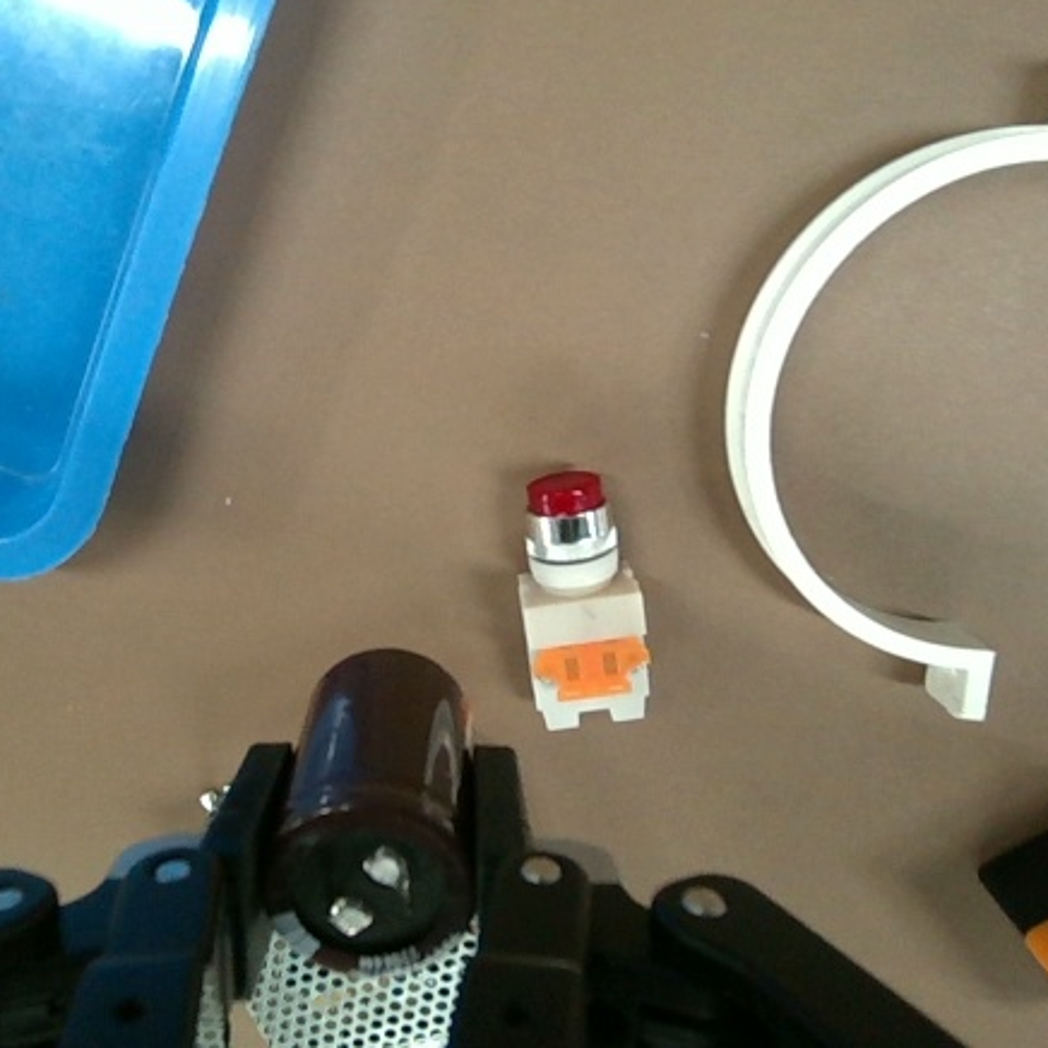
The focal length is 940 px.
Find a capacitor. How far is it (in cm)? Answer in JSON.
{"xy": [368, 885], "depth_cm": 12.8}
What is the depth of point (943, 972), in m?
0.356
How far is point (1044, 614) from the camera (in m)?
0.313
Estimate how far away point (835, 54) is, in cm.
26.6
